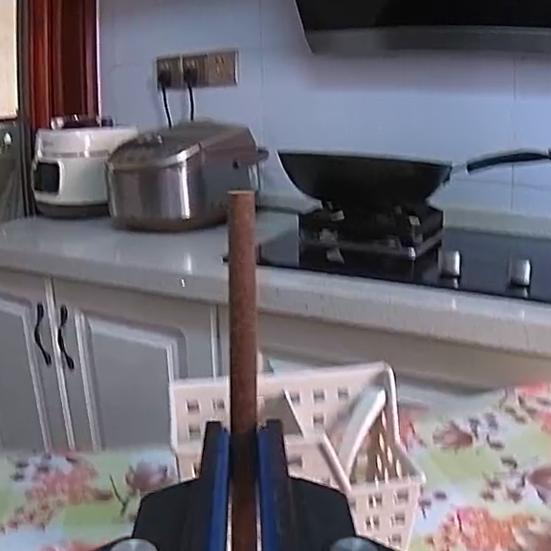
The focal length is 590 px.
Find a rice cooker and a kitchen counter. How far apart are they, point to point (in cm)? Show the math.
Rice cooker: pixel (181, 179), depth: about 115.3 cm
Kitchen counter: pixel (104, 255), depth: about 101.8 cm
Gap across the image: about 20.0 cm
Depth gap = 115.3 - 101.8 = 13.5 cm
Total distance = sqrt(gap across the image^2 + depth gap^2) = sqrt(20.0^2 + 13.5^2) = 24.1 cm
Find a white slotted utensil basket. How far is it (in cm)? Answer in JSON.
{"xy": [372, 442], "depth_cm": 39.3}
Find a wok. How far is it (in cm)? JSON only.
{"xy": [363, 174], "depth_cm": 90.1}
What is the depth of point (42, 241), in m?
1.19
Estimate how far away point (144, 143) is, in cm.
118.0
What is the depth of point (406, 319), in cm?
71.7
